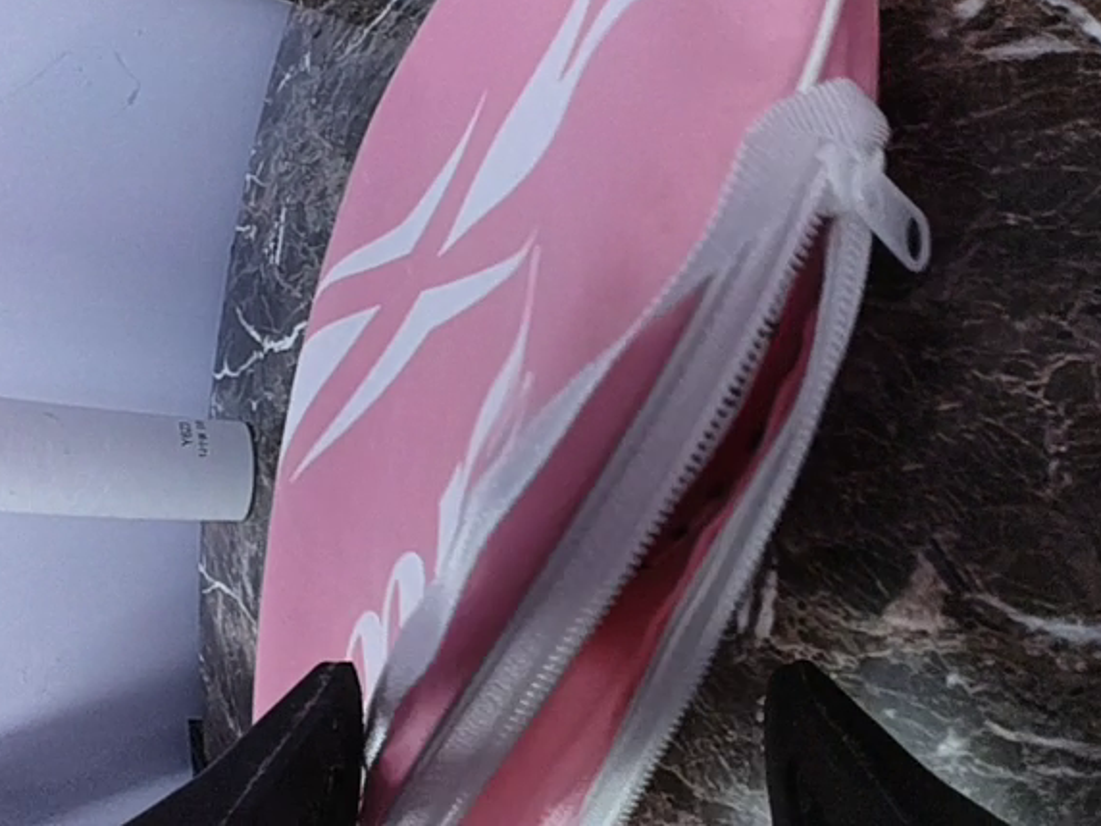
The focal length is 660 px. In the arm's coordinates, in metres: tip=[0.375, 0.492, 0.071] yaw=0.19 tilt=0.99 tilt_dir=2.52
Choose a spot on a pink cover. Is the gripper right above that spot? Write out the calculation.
Pink cover: pixel (582, 85)
Going straight down, the gripper lands at: (564, 700)
Error right in the image ≈ -0.037 m (measured parallel to the ground, though from here the point appears right of the landing spot)
Error up in the image ≈ 0.147 m
Image right, in the arm's axes = (cos(yaw), sin(yaw)) = (cos(0.19), sin(0.19)) = (0.982, 0.189)
Image up, in the arm's axes = (-sin(yaw), cos(yaw)) = (-0.189, 0.982)
Move = error right × image right + error up × image up = -0.037 × (0.982, 0.189) + 0.147 × (-0.189, 0.982) = (-0.064, 0.137) m
Goal = tip + move = (0.375, 0.492) + (-0.064, 0.137) = (0.311, 0.629) m
Distance to move = √((-0.064)² + 0.137²) = 0.151 m
Lined up (within 0.02 m)? 0.151 ≥ 0.02, so no
